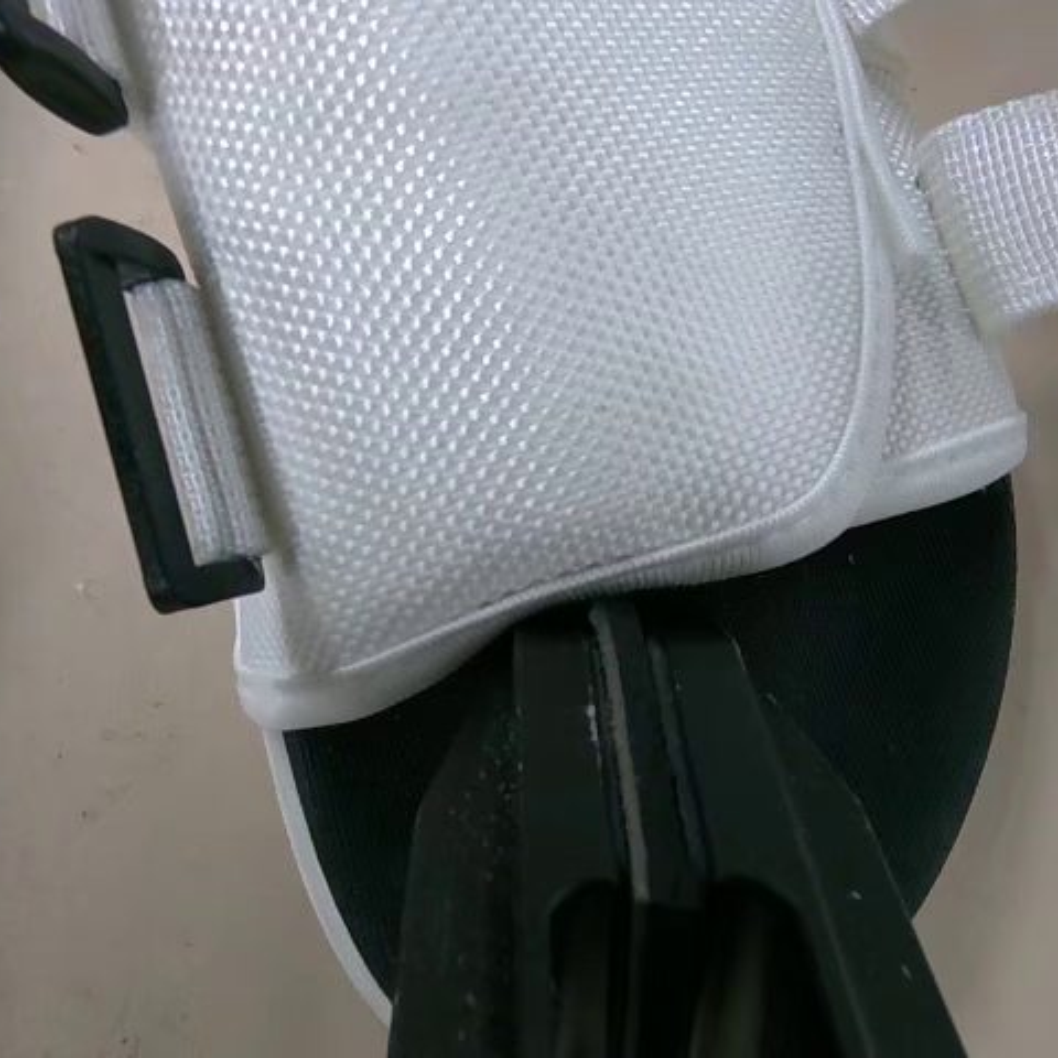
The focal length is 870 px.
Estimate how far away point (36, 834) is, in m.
0.10
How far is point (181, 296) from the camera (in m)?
0.07
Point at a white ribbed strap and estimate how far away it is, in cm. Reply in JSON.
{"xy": [208, 457], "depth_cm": 7.2}
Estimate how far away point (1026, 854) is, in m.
0.11
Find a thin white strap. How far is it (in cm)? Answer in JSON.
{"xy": [1041, 225], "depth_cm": 9.5}
